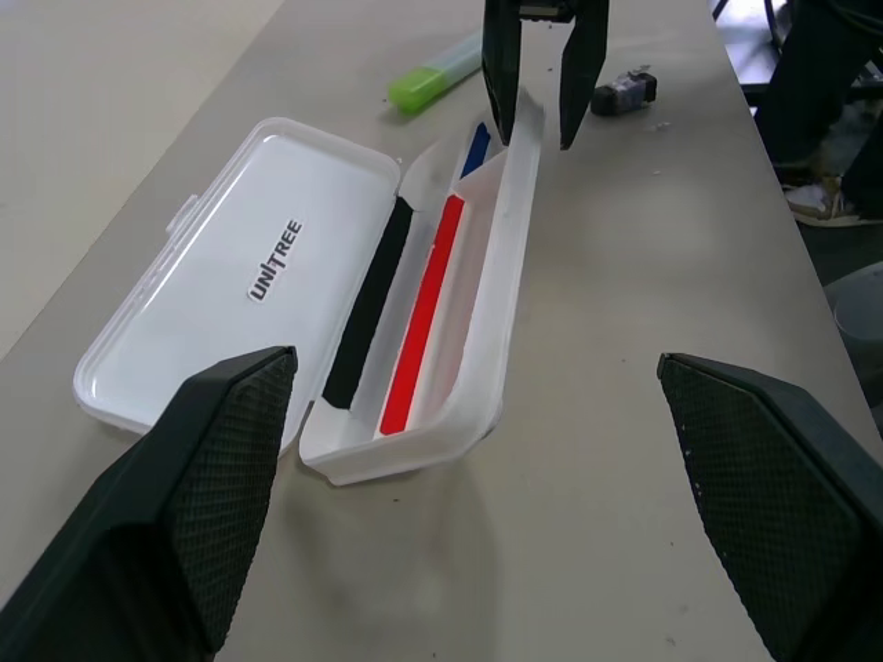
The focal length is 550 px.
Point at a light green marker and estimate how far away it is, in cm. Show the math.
Location: (439, 72)
Endpoints: (431, 61), (448, 90)
Size in the image = √((448 − 431)² + (90 − 61)²) = 34 px
Actual size ≈ 2.4 cm
Depth = focal length × actual size / size in the image = 550 × 2.4 / 34 = 38.8 cm
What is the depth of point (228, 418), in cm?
7.1
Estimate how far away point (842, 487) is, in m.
0.059
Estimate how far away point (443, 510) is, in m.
0.189
